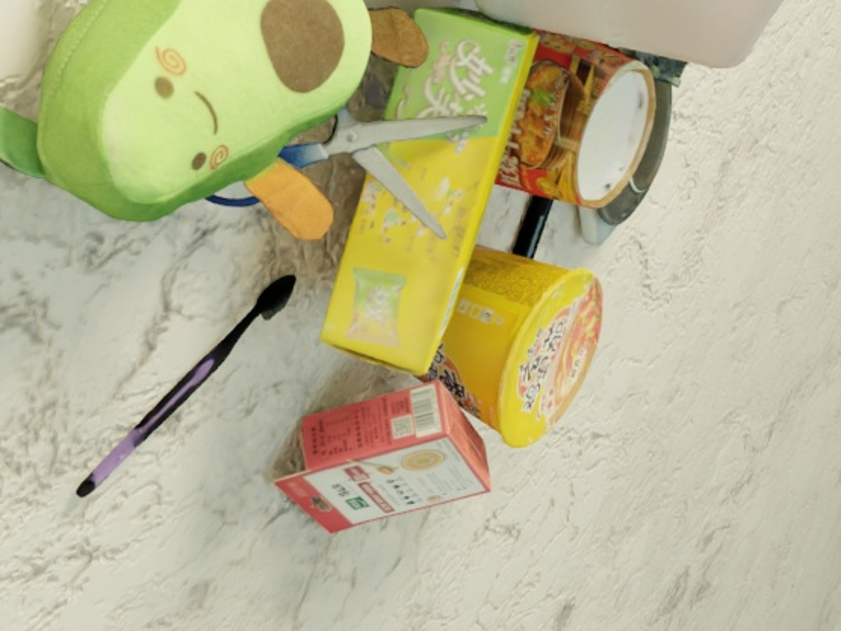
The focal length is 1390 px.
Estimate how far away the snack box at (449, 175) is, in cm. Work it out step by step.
Edge pixels: (477, 14), (370, 360)
Physical span ≈ 22.6 cm
Span in the image = √((477 − 370)² + (360 − 14)²) = 362 px
Depth = focal length × physical span / span in the image = 1390 × 22.6 / 362 = 86.8 cm
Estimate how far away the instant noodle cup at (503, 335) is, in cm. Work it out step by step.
Edge pixels: (581, 268), (512, 447)
Physical span ≈ 14.1 cm
Span in the image = √((581 − 512)² + (447 − 268)²) = 192 px
Depth = focal length × physical span / span in the image = 1390 × 14.1 / 192 = 102.1 cm
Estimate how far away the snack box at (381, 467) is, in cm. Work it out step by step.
Edge pixels: (276, 485), (478, 432)
Physical span ≈ 14.7 cm
Span in the image = √((478 − 276)² + (485 − 432)²) = 209 px
Depth = focal length × physical span / span in the image = 1390 × 14.7 / 209 = 97.8 cm
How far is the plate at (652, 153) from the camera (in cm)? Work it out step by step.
Edge pixels: (654, 55), (612, 228)
Physical span ≈ 15.1 cm
Span in the image = √((654 − 612)² + (228 − 55)²) = 178 px
Depth = focal length × physical span / span in the image = 1390 × 15.1 / 178 = 117.9 cm
